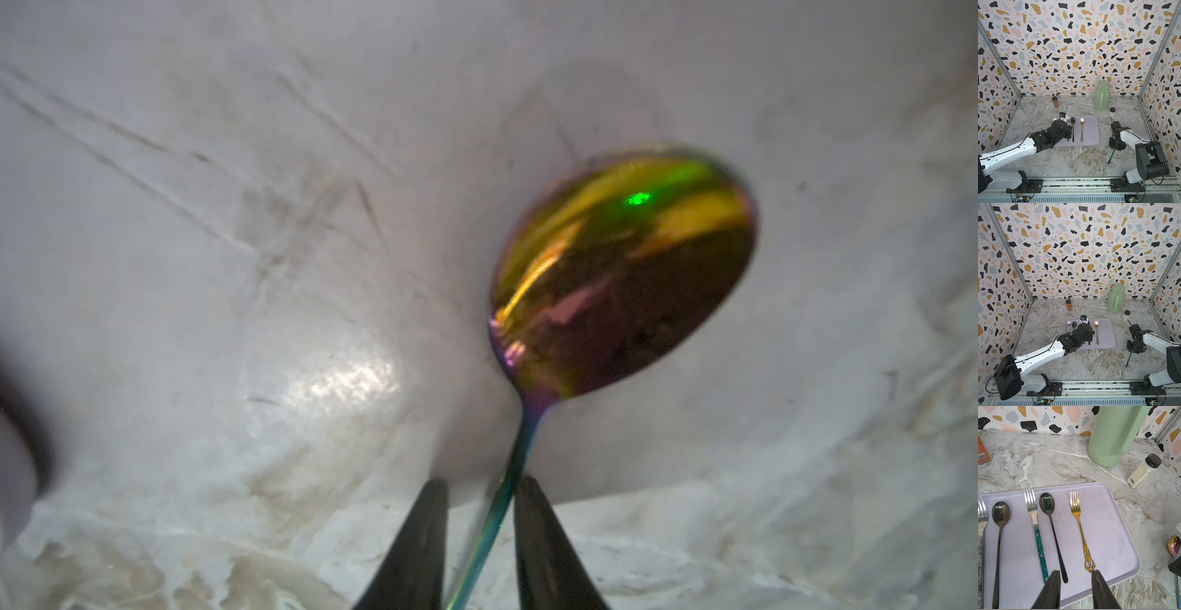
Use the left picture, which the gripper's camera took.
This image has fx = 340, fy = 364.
Question: the spot at x=781, y=493 further from lens than the spot at x=560, y=565
Answer: Yes

Question: Which of the two, the spot at x=875, y=559 or the iridescent spoon @ x=623, y=274, is further from the camera? Tell me briefly.
Answer: Farther: the spot at x=875, y=559

Question: I want to know how far the spot at x=559, y=154 is from the camera. Tell me briefly.
Answer: The spot at x=559, y=154 sits about 64 millimetres away.

